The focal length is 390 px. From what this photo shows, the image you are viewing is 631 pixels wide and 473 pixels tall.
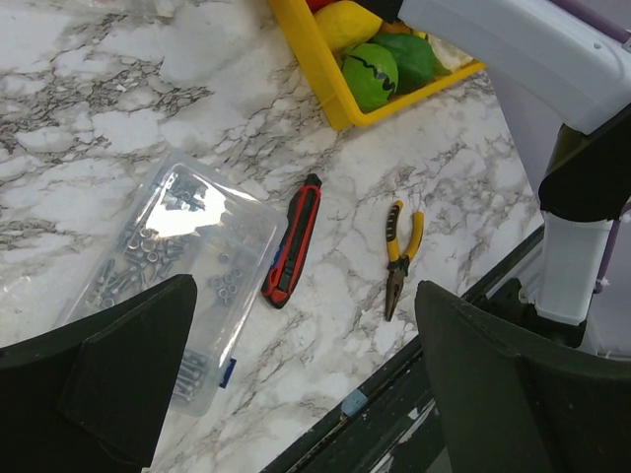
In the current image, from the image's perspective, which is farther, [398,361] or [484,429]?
[398,361]

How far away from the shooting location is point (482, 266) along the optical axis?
631 millimetres

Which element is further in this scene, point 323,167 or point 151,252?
point 323,167

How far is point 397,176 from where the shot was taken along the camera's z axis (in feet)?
1.82

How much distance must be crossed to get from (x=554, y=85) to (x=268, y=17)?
34.1 cm

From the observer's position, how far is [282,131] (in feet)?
1.50

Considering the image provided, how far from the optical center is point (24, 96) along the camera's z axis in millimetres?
323

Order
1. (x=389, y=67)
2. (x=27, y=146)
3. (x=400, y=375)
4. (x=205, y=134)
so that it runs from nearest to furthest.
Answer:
(x=27, y=146)
(x=205, y=134)
(x=389, y=67)
(x=400, y=375)

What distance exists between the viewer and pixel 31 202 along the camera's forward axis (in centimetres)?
31.5

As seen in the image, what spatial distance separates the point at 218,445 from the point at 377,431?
0.652 ft

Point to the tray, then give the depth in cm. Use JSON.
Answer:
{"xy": [325, 83], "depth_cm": 46.1}

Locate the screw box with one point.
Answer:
(178, 267)

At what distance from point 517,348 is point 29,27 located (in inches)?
17.26

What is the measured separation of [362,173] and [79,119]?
0.33 m

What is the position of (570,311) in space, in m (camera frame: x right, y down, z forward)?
(0.305, 0.085, 0.461)

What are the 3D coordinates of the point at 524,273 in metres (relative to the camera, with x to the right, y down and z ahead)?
(0.374, 0.059, 0.696)

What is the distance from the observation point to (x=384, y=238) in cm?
52.1

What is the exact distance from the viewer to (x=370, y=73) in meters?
0.44

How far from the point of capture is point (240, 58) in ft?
1.45
